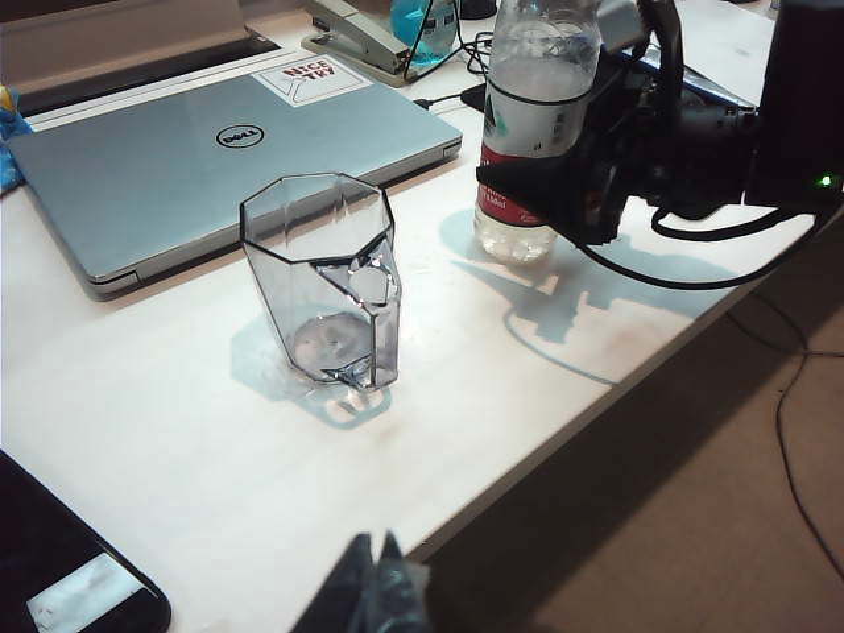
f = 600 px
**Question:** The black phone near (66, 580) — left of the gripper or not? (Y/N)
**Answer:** Y

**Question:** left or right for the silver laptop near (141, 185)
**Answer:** Looks like left.

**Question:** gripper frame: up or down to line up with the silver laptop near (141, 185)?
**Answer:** It's down.

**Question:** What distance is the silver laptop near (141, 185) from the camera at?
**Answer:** Roughly 0.462 m from the viewpoint.

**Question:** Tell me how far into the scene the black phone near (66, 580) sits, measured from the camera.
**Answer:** That's 0.266 m.

